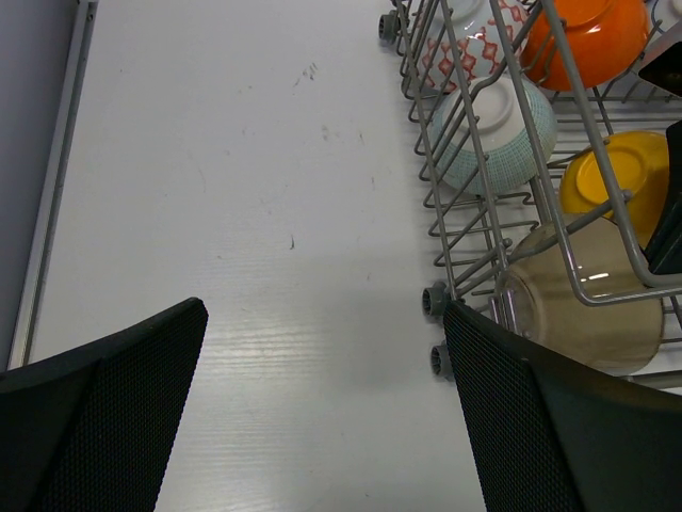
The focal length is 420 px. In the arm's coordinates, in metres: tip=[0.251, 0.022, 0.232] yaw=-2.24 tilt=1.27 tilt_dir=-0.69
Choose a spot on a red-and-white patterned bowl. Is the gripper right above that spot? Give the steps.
Red-and-white patterned bowl: pixel (476, 32)
Going straight down, the gripper lands at: (308, 378)
Error right in the image: about 0.134 m
Error up in the image: about 0.288 m
Image right, in the arm's axes = (cos(yaw), sin(yaw)) = (cos(-2.24), sin(-2.24)) = (-0.620, -0.784)
Image up, in the arm's axes = (-sin(yaw), cos(yaw)) = (0.784, -0.620)
Move = error right * image right + error up * image up = 0.134 * (-0.620, -0.784) + 0.288 * (0.784, -0.620) = (0.143, -0.284) m
Goal = tip + move = (0.251, 0.022) + (0.143, -0.284) = (0.394, -0.262) m
Distance to move = sqrt(0.143^2 + (-0.284)^2) = 0.318 m
Lined up (within 0.02 m)? 0.318 >= 0.02, so no
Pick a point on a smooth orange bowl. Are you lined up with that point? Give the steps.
Smooth orange bowl: pixel (607, 31)
Going straight down, the gripper lands at: (308, 378)
Error right in the image: about 0.255 m
Error up in the image: about 0.298 m
Image right, in the arm's axes = (cos(yaw), sin(yaw)) = (cos(-2.24), sin(-2.24)) = (-0.620, -0.784)
Image up, in the arm's axes = (-sin(yaw), cos(yaw)) = (0.784, -0.620)
Move = error right * image right + error up * image up = 0.255 * (-0.620, -0.784) + 0.298 * (0.784, -0.620) = (0.076, -0.385) m
Goal = tip + move = (0.251, 0.022) + (0.076, -0.385) = (0.327, -0.363) m
Distance to move = sqrt(0.076^2 + (-0.385)^2) = 0.392 m
Lined up (within 0.02 m)? 0.392 >= 0.02, so no
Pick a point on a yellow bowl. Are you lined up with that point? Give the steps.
Yellow bowl: pixel (637, 154)
Going straight down, the gripper lands at: (308, 378)
Error right in the image: about 0.248 m
Error up in the image: about 0.163 m
Image right, in the arm's axes = (cos(yaw), sin(yaw)) = (cos(-2.24), sin(-2.24)) = (-0.620, -0.784)
Image up, in the arm's axes = (-sin(yaw), cos(yaw)) = (0.784, -0.620)
Move = error right * image right + error up * image up = 0.248 * (-0.620, -0.784) + 0.163 * (0.784, -0.620) = (-0.026, -0.295) m
Goal = tip + move = (0.251, 0.022) + (-0.026, -0.295) = (0.225, -0.273) m
Distance to move = sqrt((-0.026)^2 + (-0.295)^2) = 0.296 m
Lined up (within 0.02 m)? 0.296 >= 0.02, so no
